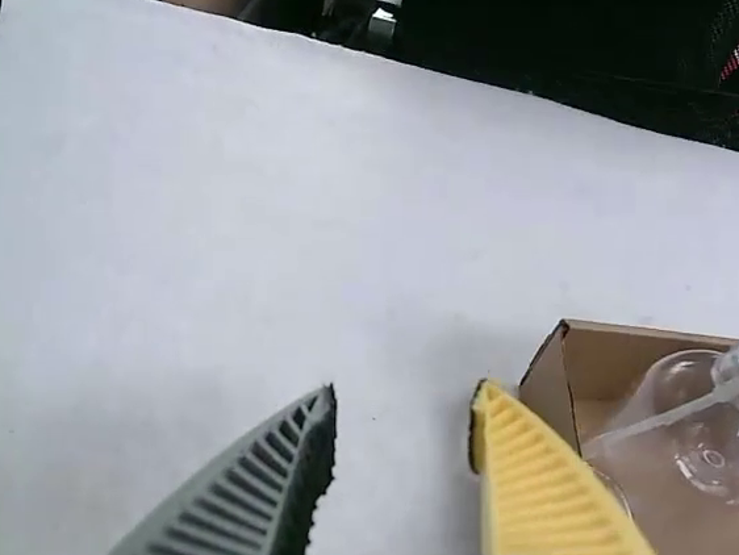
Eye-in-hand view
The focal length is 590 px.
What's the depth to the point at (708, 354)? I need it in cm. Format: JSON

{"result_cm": 17.3}

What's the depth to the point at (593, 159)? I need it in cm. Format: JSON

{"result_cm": 36.1}

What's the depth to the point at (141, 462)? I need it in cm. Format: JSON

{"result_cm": 21.6}

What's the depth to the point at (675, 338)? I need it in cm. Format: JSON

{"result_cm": 22.2}

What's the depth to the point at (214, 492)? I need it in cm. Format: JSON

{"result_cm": 9.2}

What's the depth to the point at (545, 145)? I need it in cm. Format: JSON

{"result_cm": 36.2}

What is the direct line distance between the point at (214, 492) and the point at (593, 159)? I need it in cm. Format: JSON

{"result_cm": 33.0}

